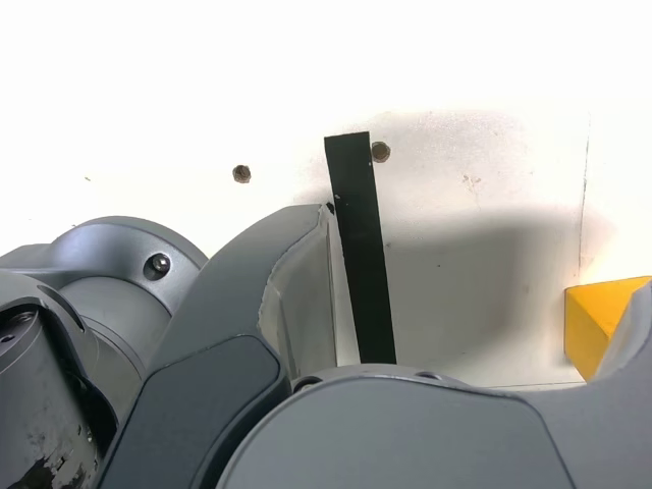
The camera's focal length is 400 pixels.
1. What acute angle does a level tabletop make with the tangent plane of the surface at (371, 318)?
1°
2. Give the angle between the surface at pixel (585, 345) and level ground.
90°
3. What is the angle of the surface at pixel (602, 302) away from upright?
1°
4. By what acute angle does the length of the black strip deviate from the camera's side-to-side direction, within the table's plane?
80°
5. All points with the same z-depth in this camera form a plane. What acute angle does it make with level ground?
25°
